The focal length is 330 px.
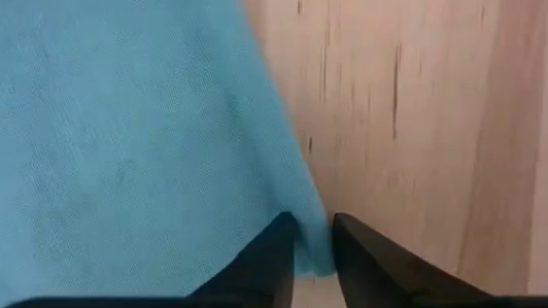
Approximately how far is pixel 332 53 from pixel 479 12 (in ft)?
0.15

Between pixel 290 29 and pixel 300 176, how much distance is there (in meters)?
0.05

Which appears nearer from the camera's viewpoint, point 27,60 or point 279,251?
point 279,251

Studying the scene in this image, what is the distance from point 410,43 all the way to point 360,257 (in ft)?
0.23

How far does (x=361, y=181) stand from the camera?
108 mm

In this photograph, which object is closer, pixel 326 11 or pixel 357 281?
pixel 357 281

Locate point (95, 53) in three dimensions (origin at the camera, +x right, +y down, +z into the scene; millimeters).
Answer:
(-58, -33, 111)

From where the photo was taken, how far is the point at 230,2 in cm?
10.8

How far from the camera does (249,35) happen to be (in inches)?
4.24

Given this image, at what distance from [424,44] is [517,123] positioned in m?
0.04

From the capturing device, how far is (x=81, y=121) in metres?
0.11

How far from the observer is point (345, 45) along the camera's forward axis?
0.11m

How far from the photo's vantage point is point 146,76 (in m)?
0.11

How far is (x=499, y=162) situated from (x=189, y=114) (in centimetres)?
10.1

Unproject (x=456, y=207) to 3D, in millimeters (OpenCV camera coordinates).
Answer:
(59, 17, 106)

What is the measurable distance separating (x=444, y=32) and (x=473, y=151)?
3.9 cm

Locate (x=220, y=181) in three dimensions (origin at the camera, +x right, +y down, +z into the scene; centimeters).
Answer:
(-1.7, 0.9, 11.0)

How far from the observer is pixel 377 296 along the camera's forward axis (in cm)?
6.9

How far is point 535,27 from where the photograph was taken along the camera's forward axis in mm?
102

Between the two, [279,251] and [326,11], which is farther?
[326,11]

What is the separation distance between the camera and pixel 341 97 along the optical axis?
108 mm
